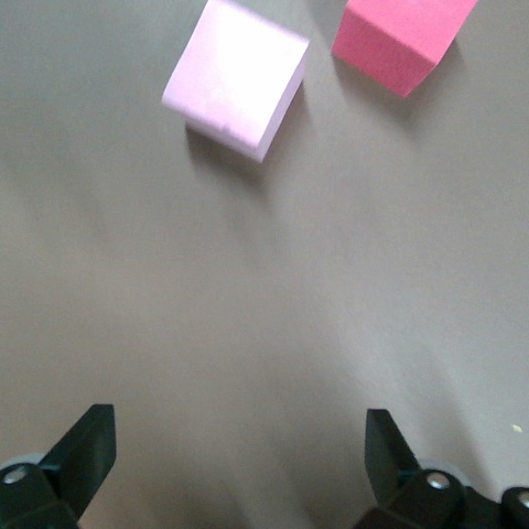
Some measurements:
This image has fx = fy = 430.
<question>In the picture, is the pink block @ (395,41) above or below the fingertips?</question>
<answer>Above.</answer>
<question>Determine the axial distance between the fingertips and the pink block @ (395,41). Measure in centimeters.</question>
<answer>8.2 cm.</answer>
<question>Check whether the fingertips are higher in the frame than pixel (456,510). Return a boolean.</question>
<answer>True.</answer>
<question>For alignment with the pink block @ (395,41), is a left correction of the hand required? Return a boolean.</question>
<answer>False</answer>
